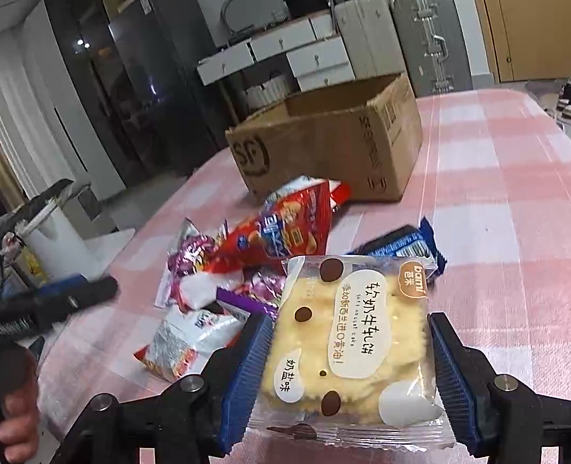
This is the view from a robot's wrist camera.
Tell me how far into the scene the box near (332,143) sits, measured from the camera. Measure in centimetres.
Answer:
33.1 cm
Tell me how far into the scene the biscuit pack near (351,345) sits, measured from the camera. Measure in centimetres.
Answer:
9.7 cm
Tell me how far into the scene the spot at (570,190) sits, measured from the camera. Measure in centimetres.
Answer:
23.4 cm
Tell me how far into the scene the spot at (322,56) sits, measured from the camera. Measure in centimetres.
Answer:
188.1 cm
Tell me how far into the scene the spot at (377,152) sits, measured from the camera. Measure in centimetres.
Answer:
31.3 cm
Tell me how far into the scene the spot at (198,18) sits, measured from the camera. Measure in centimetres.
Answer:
228.8 cm
